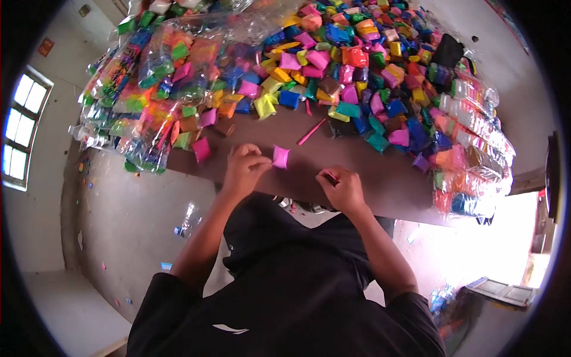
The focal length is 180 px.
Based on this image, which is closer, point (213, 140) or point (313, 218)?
point (213, 140)

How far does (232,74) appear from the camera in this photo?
1.529 feet

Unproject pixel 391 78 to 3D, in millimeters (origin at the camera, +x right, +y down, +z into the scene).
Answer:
(303, -272, 382)

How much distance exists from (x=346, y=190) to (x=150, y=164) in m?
0.54

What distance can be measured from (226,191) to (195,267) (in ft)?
0.62

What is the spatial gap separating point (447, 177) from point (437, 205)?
87 mm

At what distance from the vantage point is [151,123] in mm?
425

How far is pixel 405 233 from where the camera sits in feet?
3.29

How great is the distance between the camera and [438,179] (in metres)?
0.39

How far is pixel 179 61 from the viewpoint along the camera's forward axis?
404 millimetres

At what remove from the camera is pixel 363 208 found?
14.78 inches

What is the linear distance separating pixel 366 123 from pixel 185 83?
50.8 centimetres

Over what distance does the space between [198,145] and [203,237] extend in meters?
0.26

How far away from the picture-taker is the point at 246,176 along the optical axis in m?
0.41

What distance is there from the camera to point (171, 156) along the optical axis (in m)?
0.50

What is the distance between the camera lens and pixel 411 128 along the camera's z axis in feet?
1.39

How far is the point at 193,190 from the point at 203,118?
3.455 ft

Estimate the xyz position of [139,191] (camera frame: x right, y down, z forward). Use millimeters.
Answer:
(-1236, 123, 1237)

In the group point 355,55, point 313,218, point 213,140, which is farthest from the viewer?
point 313,218

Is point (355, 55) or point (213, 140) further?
point (213, 140)

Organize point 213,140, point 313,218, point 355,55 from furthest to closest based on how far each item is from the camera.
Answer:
point 313,218 > point 213,140 > point 355,55

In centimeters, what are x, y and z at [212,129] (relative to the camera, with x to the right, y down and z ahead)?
(-19.7, -13.7, 48.1)

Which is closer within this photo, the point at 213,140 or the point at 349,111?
the point at 349,111
